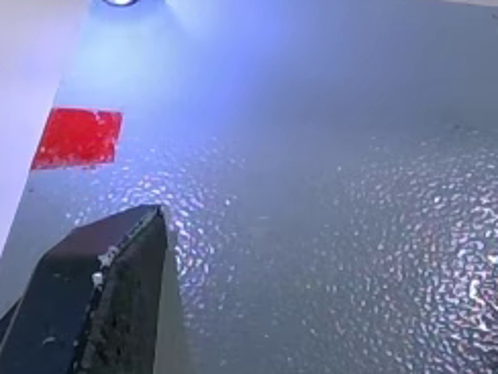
The distance from the camera to the red sticker at pixel (78, 137) is 11.2 centimeters.
The real-world width of the red sticker at pixel (78, 137) is close to 1.1 centimeters.
